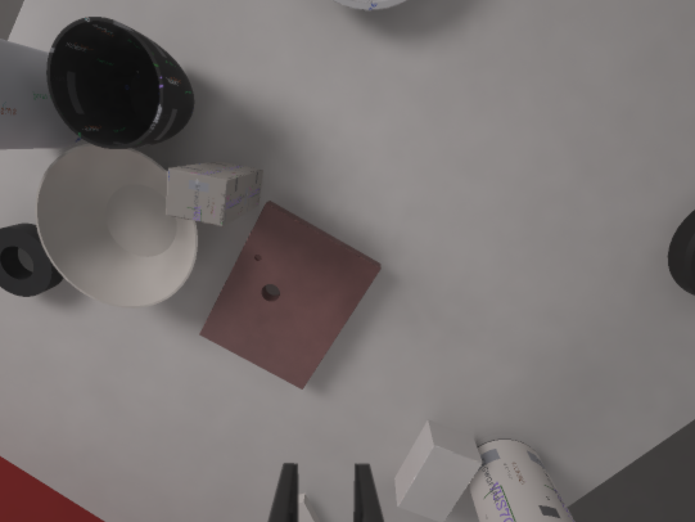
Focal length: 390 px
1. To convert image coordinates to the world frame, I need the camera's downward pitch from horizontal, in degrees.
73 degrees
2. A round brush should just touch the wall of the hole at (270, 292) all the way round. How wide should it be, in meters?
0.017m
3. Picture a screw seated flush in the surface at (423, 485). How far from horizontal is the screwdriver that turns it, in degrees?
90 degrees
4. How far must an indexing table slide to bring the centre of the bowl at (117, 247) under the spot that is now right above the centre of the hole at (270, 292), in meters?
0.132m
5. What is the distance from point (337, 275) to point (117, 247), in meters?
0.202m
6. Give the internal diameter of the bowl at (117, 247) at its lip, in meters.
0.131m
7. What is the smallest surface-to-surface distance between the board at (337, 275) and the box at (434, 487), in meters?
0.125m
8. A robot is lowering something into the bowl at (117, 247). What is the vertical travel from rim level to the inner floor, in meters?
0.037m
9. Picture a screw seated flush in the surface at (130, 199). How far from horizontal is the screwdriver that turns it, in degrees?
90 degrees
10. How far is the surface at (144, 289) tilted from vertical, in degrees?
41 degrees
